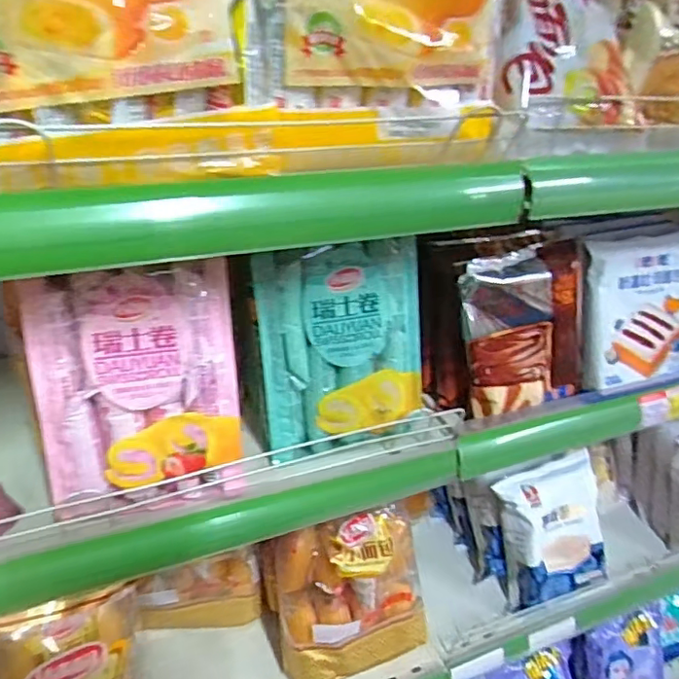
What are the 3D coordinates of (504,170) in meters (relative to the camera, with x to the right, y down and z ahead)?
(0.114, -0.117, 0.396)

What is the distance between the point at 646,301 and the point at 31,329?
55.3cm

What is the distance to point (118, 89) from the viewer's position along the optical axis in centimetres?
27.7

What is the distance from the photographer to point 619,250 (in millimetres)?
552

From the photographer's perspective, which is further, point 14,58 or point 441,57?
point 441,57

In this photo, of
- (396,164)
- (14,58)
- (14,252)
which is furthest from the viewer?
(396,164)

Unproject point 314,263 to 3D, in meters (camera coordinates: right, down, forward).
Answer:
(-0.019, -0.058, 0.432)

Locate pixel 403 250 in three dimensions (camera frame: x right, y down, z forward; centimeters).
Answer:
(5.1, -7.1, 45.6)

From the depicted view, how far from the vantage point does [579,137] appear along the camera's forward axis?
420mm

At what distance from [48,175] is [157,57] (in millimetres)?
79

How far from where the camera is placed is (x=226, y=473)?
443 mm

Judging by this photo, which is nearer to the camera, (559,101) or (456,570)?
(559,101)

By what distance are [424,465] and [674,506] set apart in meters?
0.355

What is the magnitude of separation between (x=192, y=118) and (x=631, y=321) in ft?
1.547

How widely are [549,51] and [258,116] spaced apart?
238mm

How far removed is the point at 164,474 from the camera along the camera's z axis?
0.423m

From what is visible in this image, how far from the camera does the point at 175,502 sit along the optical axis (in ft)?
1.435

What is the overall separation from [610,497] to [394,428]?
0.522 meters

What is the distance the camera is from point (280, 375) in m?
0.457

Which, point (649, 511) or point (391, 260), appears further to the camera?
point (649, 511)

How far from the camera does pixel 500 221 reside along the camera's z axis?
1.322 ft

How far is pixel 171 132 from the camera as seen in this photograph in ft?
0.976

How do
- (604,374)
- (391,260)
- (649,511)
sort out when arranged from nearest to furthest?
(391,260) < (604,374) < (649,511)
